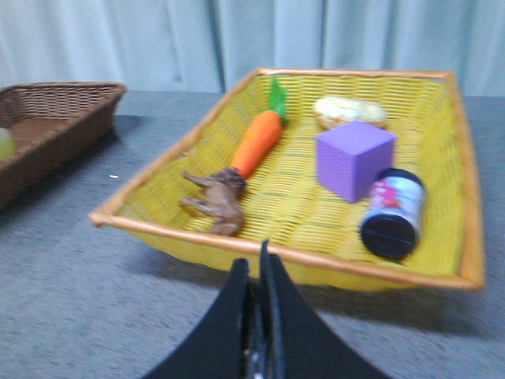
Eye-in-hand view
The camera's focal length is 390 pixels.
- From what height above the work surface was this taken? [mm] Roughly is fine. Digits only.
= 247
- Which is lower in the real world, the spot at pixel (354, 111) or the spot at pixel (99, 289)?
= spot at pixel (99, 289)
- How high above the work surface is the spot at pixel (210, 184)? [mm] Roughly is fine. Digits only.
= 43
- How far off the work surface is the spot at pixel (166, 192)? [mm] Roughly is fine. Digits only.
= 41
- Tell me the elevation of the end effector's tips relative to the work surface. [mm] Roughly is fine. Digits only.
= 160
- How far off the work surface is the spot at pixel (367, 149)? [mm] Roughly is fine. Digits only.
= 66
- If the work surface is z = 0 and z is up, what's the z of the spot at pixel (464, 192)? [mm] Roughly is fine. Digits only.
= 65
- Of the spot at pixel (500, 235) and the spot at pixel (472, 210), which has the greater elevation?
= spot at pixel (472, 210)
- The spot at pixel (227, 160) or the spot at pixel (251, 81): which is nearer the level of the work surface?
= spot at pixel (227, 160)
